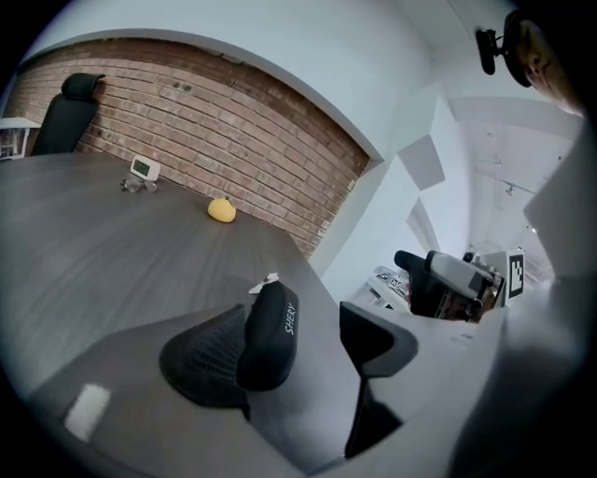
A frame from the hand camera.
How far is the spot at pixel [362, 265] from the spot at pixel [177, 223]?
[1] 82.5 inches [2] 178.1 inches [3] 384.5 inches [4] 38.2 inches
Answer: [4]
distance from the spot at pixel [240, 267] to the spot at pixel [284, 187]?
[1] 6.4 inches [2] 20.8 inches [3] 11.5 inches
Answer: [2]
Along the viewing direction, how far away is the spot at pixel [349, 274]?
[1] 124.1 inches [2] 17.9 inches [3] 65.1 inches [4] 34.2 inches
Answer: [4]
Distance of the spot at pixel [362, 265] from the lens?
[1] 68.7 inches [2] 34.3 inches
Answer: [2]
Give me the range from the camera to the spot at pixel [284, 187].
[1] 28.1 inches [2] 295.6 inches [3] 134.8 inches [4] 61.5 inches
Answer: [1]
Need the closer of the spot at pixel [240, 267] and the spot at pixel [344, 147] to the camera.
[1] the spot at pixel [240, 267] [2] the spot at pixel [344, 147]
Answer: [1]
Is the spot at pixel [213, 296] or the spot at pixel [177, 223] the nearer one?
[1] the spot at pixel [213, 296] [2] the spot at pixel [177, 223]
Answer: [1]
